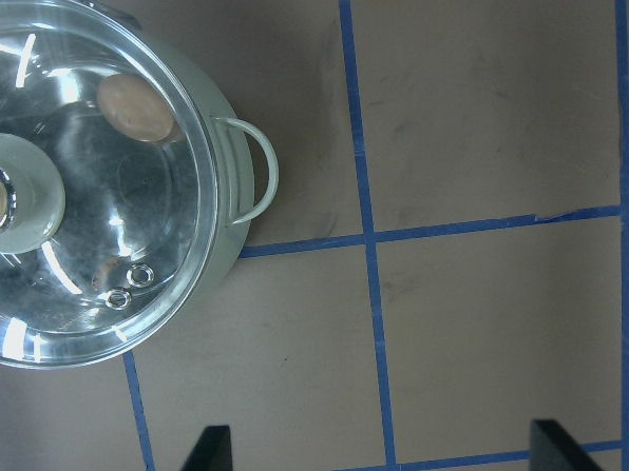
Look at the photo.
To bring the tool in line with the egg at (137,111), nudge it left.
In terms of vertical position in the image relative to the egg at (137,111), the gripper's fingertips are further down.
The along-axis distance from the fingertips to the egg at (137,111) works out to 221 millimetres.
